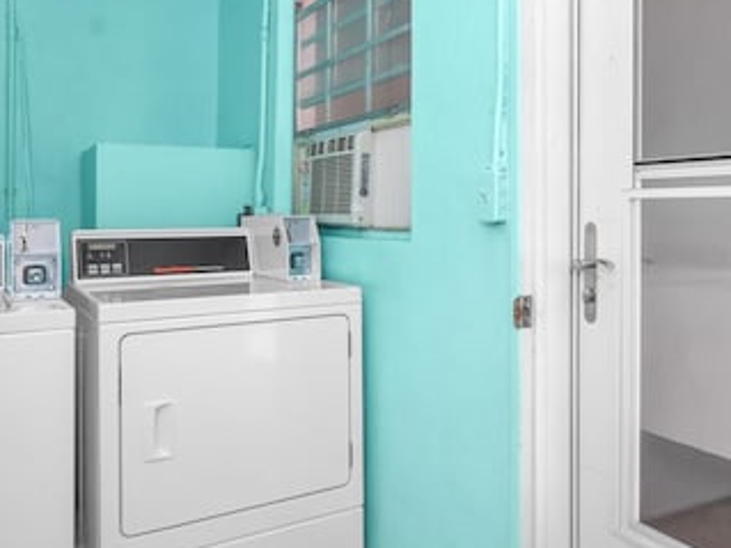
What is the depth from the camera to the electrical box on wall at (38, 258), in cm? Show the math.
Opposite edges: (34, 218), (34, 298)
True size across the line of sight: about 22.5 cm
Size in the image = 298 - 218 = 80 px
Focal length: about 670 px
Depth = focal length * true size / size in the image = 670 * 22.5 / 80 = 188.4 cm
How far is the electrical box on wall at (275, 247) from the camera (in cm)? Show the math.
Opposite edges: (240, 226), (318, 226)
True size across the line of sight: about 25.9 cm
Size in the image = 318 - 240 = 78 px
Depth = focal length * true size / size in the image = 670 * 25.9 / 78 = 222.5 cm
